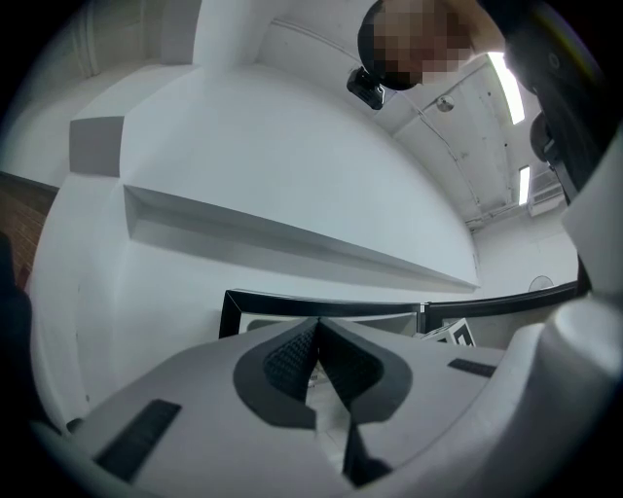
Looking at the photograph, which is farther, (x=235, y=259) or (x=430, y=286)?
(x=430, y=286)

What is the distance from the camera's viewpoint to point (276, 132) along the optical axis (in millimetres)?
606

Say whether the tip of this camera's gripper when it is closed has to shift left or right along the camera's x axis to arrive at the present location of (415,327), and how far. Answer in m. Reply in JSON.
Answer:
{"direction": "right", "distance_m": 0.237}

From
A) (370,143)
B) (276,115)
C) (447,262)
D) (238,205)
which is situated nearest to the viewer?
(238,205)

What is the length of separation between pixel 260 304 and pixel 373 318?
0.649ft

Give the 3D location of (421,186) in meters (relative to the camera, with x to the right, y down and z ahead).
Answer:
(1.206, -0.691, 1.362)

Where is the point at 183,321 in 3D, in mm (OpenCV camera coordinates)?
(-493, 281, 414)

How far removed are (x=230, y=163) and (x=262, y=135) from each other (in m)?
0.24

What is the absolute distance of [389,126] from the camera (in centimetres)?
131.2

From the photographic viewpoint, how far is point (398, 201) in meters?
0.96

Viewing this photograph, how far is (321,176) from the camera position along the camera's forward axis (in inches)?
25.89

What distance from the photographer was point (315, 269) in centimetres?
72.5

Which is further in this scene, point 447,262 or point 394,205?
point 447,262

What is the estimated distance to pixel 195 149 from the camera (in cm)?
40.7

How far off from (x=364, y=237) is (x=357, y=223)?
78 millimetres

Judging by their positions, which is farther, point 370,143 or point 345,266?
point 370,143

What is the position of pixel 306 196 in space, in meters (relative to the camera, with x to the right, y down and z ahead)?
(-0.030, -0.209, 0.584)

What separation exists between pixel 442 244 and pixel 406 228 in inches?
31.45

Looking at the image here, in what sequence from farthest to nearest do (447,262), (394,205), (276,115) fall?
(447,262) → (394,205) → (276,115)

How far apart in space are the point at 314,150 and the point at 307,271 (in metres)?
0.63

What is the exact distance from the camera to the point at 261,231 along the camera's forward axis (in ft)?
2.00

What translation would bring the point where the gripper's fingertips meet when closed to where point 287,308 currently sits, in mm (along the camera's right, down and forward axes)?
(-41, 25, 68)

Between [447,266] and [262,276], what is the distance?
1.71m

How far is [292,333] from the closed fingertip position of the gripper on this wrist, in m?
0.03

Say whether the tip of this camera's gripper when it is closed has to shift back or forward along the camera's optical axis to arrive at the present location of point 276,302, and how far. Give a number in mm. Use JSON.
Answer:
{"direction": "forward", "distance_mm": 65}

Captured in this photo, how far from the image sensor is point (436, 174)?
177.6 cm

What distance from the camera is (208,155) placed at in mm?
430
